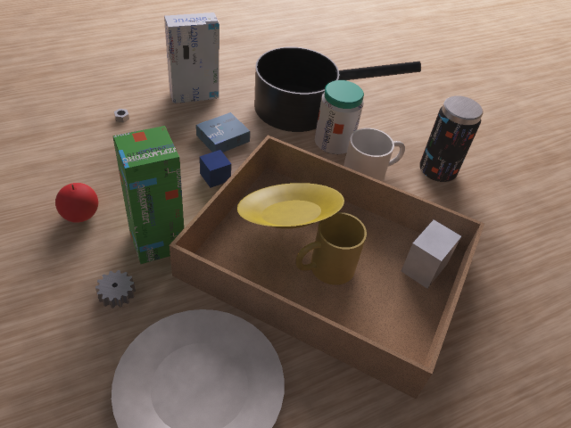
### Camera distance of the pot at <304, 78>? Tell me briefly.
120 centimeters.

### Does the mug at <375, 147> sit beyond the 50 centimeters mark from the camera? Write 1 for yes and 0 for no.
1

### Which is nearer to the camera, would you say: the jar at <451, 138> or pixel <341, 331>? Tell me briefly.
Pixel <341, 331>, I think.

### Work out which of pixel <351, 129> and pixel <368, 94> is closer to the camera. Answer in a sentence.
Pixel <351, 129> is nearer the lens.

